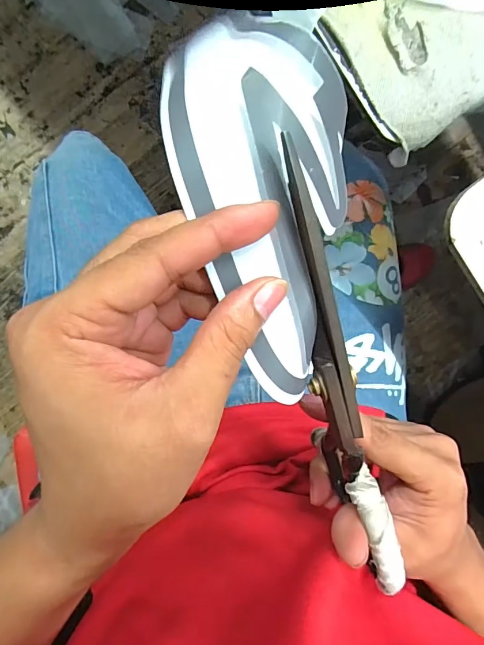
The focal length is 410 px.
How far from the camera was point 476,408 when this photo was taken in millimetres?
1038

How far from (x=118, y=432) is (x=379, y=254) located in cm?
39.0

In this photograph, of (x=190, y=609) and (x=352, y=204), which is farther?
(x=352, y=204)

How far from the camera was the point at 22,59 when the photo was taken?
0.94 metres

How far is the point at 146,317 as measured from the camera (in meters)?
0.17

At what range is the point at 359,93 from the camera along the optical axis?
10.54 inches

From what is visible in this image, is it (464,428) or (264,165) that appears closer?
(264,165)

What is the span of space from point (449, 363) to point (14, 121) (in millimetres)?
1271

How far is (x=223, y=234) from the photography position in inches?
5.50

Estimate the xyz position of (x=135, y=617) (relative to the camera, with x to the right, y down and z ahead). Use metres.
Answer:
(-0.066, 0.183, 0.255)

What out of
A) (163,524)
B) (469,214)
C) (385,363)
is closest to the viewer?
(469,214)

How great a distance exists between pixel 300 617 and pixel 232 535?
0.09 meters

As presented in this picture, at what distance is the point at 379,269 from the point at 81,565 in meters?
0.39

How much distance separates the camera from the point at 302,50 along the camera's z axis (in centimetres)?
14.2

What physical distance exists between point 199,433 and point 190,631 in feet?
0.59

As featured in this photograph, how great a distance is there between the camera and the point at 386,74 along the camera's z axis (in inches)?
10.49

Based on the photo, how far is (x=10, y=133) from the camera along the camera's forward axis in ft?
3.12

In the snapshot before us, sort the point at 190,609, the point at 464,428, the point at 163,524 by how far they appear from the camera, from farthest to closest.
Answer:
the point at 464,428
the point at 163,524
the point at 190,609

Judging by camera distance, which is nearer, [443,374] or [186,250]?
[186,250]

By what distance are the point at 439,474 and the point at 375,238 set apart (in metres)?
0.29

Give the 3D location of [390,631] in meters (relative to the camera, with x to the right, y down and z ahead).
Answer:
(0.090, 0.189, 0.251)

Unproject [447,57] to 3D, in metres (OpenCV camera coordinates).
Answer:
(0.135, -0.174, 0.270)

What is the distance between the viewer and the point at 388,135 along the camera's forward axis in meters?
0.28
